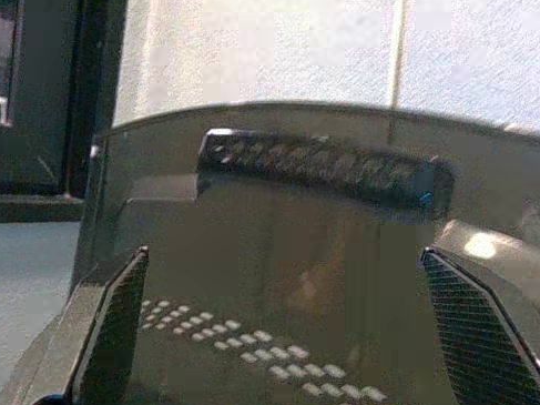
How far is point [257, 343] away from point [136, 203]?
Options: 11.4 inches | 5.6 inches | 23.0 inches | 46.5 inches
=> 5.6 inches
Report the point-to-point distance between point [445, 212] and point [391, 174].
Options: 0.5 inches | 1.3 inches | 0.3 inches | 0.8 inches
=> 1.3 inches
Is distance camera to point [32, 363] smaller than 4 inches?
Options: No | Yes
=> Yes
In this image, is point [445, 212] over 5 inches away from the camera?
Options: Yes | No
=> Yes
